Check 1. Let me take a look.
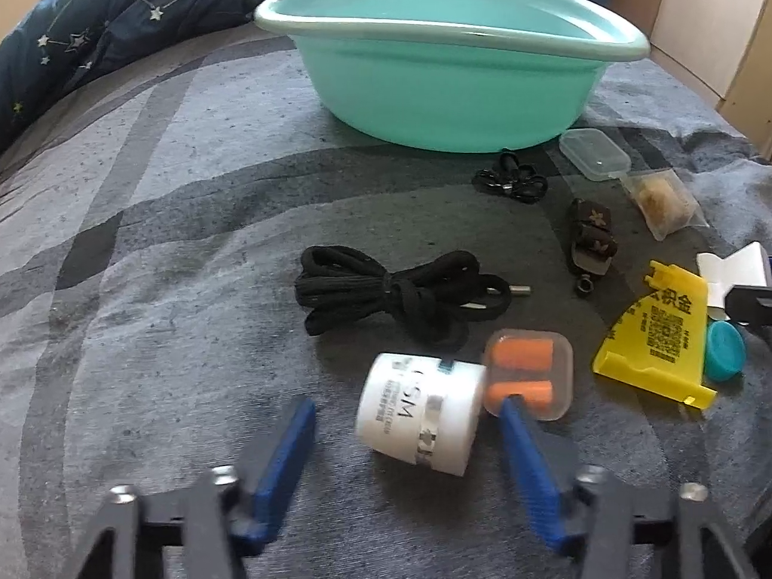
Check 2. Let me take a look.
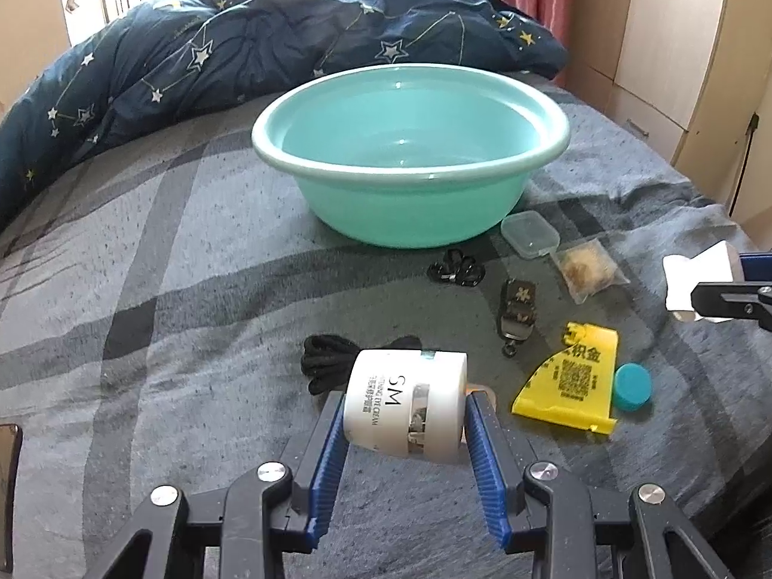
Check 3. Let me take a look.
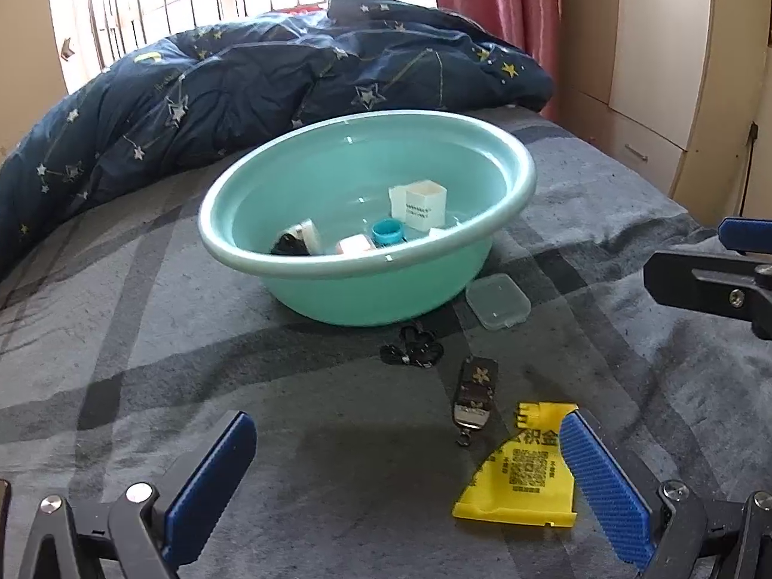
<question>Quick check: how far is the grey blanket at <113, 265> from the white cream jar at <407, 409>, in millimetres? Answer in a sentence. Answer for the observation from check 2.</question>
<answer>The actual distance between the grey blanket at <113, 265> and the white cream jar at <407, 409> is close to 378 mm.</answer>
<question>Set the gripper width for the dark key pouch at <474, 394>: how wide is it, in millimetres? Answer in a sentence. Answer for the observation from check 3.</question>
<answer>The width across the dark key pouch at <474, 394> works out to 24 mm.</answer>
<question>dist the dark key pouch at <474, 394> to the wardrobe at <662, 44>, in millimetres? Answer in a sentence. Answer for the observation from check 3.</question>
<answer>The distance from the dark key pouch at <474, 394> to the wardrobe at <662, 44> is 1144 mm.</answer>
